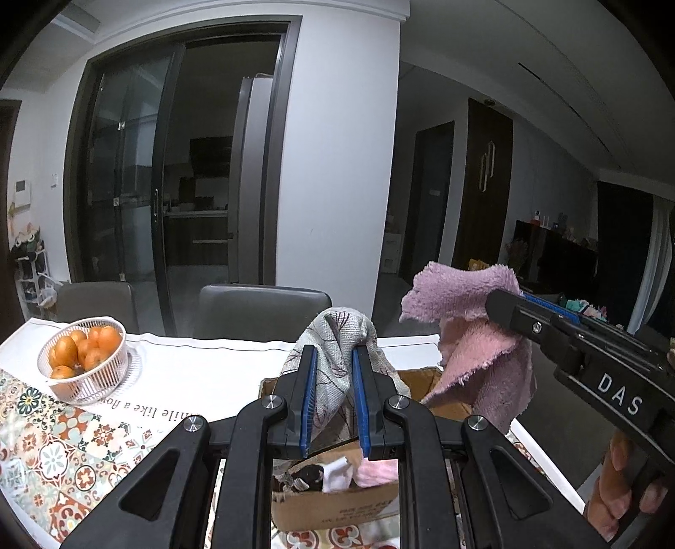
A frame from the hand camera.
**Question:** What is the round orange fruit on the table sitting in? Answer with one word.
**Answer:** Basket

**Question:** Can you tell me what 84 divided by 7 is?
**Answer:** 84 divided by 7 is 12.

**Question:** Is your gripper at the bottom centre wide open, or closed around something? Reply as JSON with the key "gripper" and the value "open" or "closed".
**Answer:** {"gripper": "closed"}

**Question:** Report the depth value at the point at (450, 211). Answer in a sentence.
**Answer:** By my estimate, the point at (450, 211) is 2.40 m from the camera.

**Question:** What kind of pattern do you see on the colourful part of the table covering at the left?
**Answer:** Floral tile pattern

